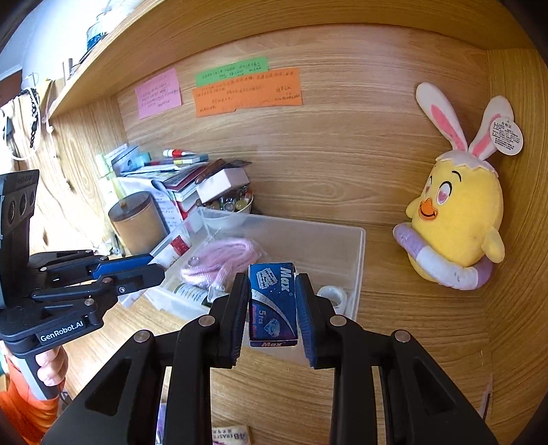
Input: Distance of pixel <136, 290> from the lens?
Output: 5.0 in
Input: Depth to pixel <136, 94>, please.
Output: 14.5 in
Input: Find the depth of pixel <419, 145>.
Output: 10.5 in
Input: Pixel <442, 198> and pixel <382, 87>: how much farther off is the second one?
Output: 1.8 in
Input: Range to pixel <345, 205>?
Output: 14.9 in
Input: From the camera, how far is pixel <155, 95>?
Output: 14.2 in
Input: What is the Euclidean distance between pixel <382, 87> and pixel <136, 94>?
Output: 20.3 in
